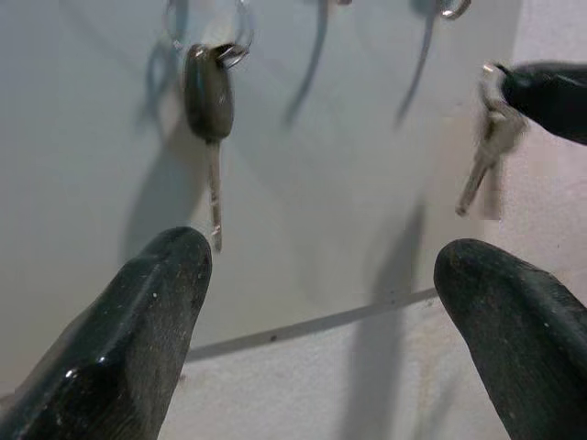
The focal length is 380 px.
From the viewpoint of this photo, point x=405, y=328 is 249 millimeters away.
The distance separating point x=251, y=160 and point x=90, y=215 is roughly 68 millimeters.
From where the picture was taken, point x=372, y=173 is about 196 millimeters away.
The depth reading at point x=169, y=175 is 152 millimeters.
